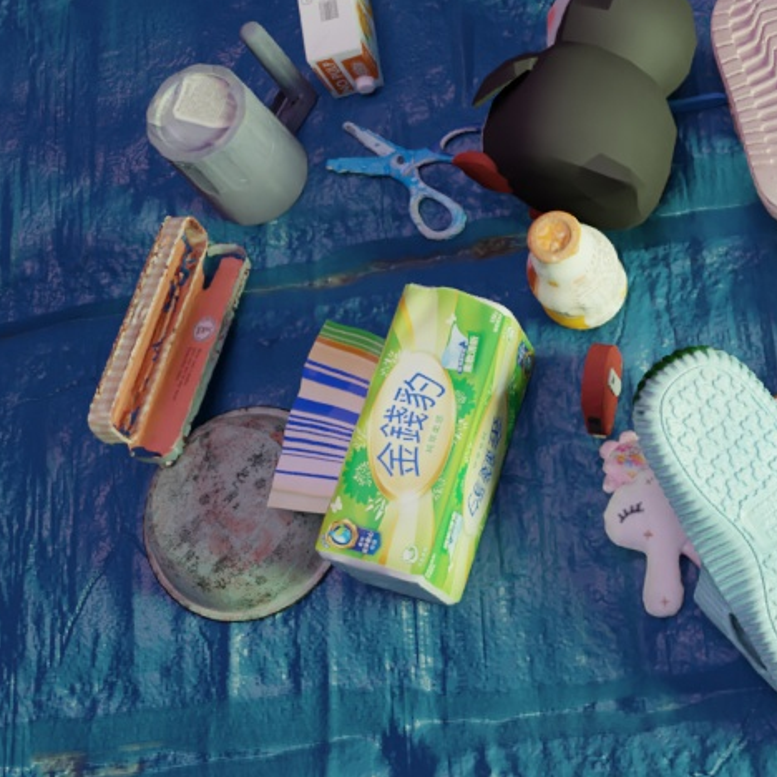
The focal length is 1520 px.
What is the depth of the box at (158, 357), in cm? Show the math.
Opposite edges: (196, 218), (110, 444)
Real size: about 17.2 cm
Size in the image = sqrt((196 - 110)^2 + (444 - 218)^2) = 242 px
Depth = focal length * real size / size in the image = 1520 * 17.2 / 242 = 108.0 cm
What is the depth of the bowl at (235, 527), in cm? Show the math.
Opposite edges: (239, 408), (238, 622)
Real size: about 14.9 cm
Size in the image = sqrt((239 - 238)^2 + (622 - 408)^2) = 214 px
Depth = focal length * real size / size in the image = 1520 * 14.9 / 214 = 105.8 cm
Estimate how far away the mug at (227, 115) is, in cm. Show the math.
Opposite edges: (176, 72), (288, 209)
Real size: about 13.1 cm
Size in the image = sqrt((288 - 176)^2 + (209 - 72)^2) = 177 px
Depth = focal length * real size / size in the image = 1520 * 13.1 / 177 = 112.5 cm
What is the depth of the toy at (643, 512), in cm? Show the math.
Opposite edges: (601, 444), (683, 604)
Real size: about 11.8 cm
Size in the image = sqrt((683 - 601)^2 + (604 - 444)^2) = 180 px
Depth = focal length * real size / size in the image = 1520 * 11.8 / 180 = 99.6 cm
